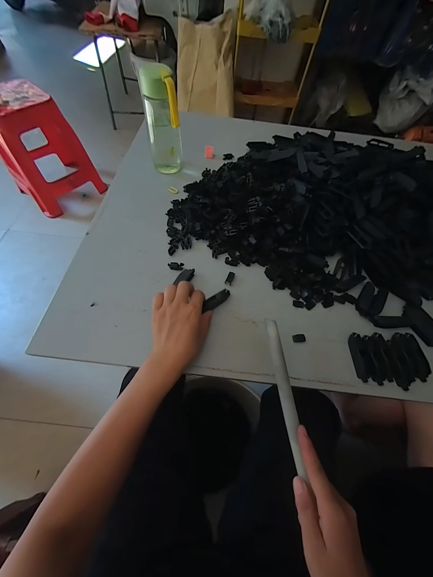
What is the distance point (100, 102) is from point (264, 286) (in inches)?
100.75

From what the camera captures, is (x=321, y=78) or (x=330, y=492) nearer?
(x=330, y=492)

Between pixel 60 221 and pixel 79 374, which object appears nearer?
pixel 79 374

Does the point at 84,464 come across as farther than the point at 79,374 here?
No

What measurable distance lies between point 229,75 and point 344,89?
0.734m

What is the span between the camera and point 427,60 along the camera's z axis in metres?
1.170

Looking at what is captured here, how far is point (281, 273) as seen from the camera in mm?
429

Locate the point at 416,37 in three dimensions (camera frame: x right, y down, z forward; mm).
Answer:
(1026, -1289, 1128)

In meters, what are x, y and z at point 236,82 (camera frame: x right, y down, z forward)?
(0.112, -1.142, 1.215)

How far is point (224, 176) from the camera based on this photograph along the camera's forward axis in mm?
537

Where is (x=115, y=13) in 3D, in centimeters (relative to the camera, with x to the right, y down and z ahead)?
(-58.2, -159.1, 126.8)

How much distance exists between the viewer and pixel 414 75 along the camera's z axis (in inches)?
48.59

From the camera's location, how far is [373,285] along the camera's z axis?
0.434m

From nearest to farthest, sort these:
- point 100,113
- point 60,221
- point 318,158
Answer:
point 318,158
point 60,221
point 100,113

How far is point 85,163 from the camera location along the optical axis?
1166 millimetres

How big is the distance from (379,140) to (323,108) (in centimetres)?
107.4

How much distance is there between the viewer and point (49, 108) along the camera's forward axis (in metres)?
0.969

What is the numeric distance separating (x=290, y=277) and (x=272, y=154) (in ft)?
1.149

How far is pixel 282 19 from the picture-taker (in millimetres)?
996

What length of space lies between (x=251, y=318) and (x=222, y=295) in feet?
0.211

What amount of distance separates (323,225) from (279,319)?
0.766ft

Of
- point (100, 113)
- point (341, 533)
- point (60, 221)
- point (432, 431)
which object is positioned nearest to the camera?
point (341, 533)

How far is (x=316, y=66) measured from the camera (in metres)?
1.369
